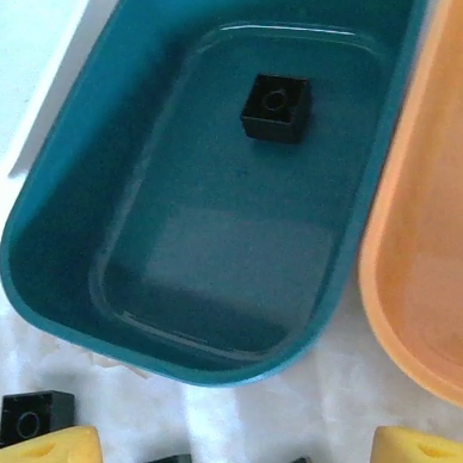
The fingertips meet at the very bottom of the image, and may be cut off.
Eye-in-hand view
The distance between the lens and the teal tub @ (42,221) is 24.1 cm.
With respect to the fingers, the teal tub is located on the left.
